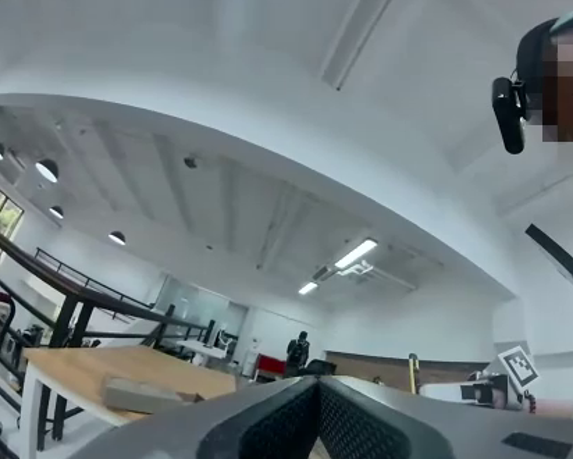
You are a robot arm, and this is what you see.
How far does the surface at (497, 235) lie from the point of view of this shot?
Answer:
Roughly 1.77 m
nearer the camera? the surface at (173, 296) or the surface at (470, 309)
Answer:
The surface at (470, 309)
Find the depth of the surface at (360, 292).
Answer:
Roughly 5.53 m
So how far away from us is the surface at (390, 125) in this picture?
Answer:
Roughly 1.94 m
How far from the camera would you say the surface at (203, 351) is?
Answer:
Roughly 2.52 m
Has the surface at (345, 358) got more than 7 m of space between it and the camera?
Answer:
No
